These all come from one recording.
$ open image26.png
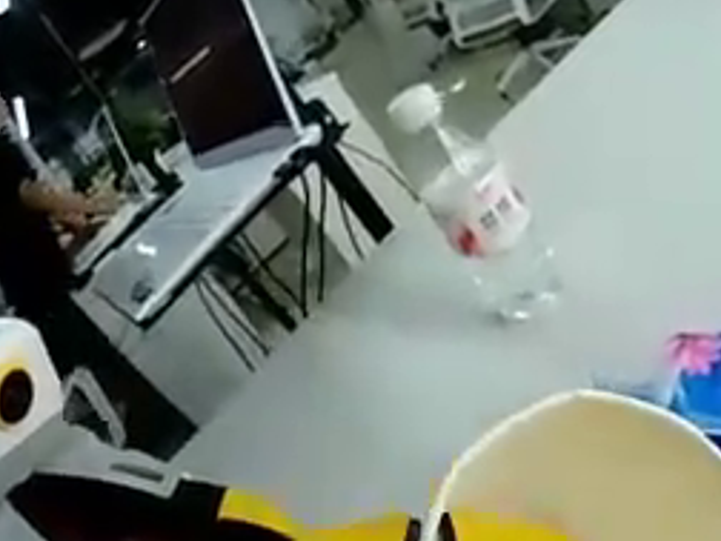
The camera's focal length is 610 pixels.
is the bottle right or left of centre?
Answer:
Right
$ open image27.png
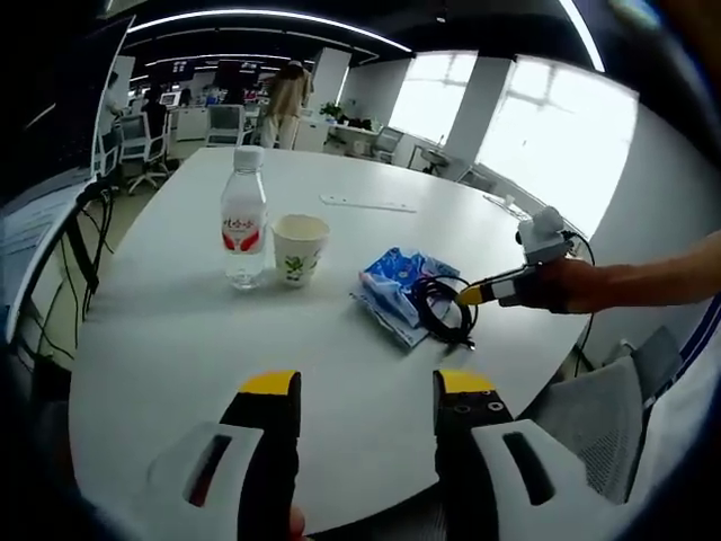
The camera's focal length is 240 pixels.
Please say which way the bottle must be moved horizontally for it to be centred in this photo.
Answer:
Right
